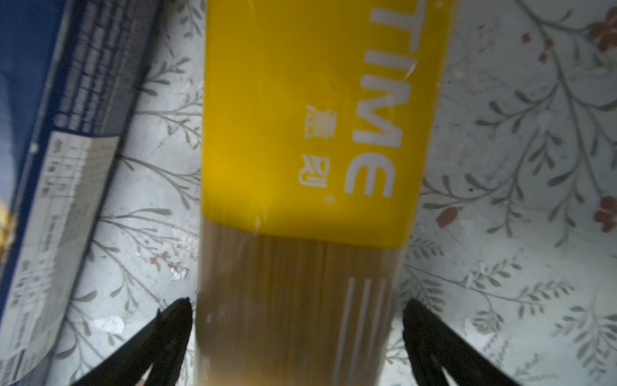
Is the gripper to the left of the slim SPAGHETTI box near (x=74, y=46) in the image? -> nope
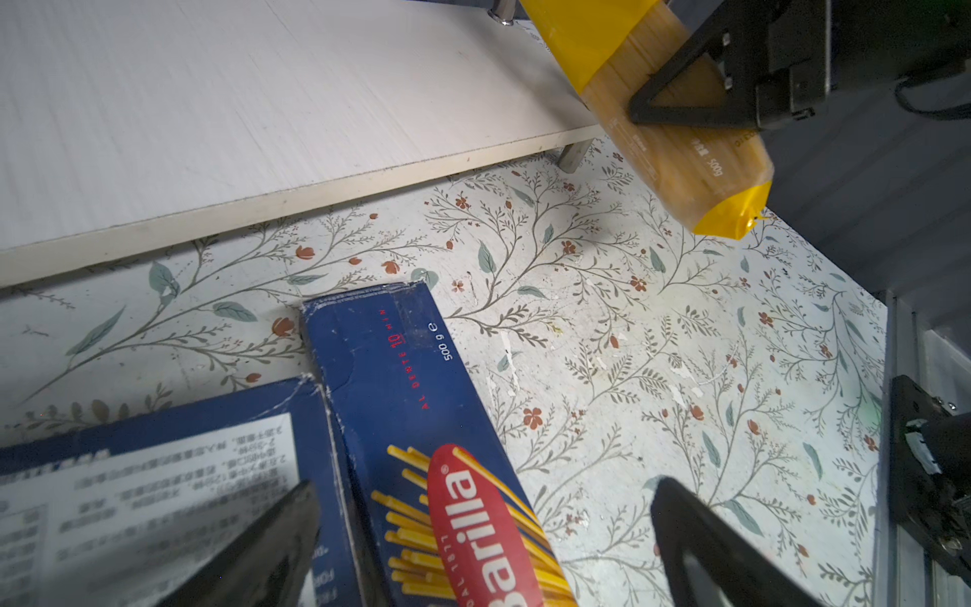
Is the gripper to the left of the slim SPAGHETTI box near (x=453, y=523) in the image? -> nope
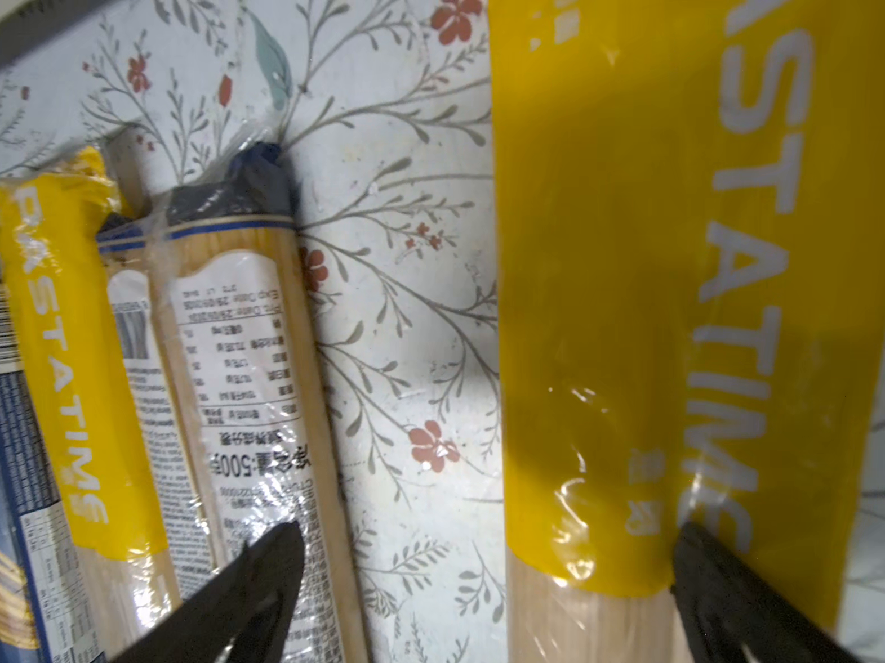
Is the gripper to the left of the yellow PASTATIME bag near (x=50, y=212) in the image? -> nope
